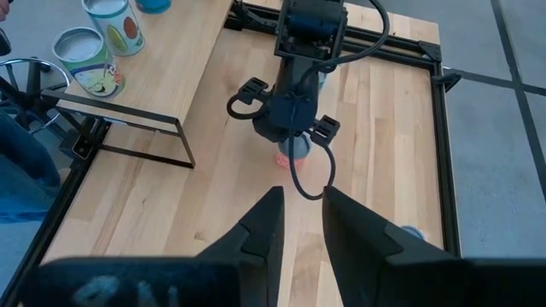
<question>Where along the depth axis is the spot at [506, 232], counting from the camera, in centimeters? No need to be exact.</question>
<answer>147 cm.</answer>
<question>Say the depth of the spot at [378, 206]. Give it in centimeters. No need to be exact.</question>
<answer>57 cm.</answer>
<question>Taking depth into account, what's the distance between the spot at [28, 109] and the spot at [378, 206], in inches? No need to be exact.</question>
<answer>61 in.</answer>
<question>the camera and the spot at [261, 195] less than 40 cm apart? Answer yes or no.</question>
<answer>No.</answer>
